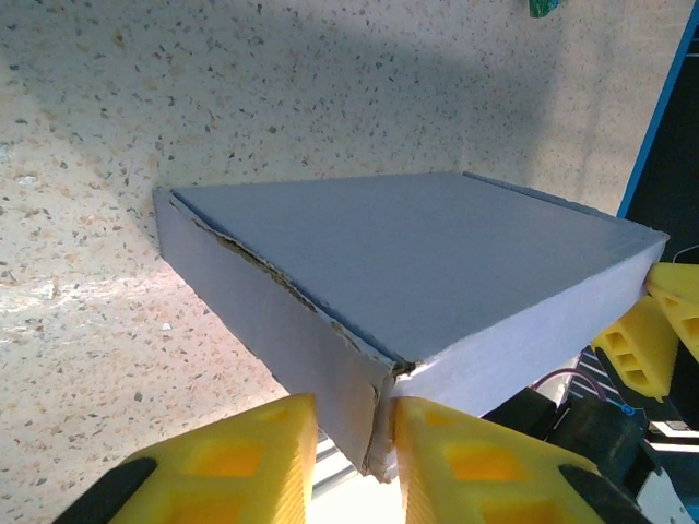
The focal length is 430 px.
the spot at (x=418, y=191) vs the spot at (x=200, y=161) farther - the spot at (x=418, y=191)
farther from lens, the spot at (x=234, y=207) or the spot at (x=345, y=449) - the spot at (x=234, y=207)
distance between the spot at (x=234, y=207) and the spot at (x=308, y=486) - 4 inches
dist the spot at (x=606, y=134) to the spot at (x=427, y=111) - 12 inches
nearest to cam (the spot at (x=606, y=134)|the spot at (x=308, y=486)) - the spot at (x=308, y=486)
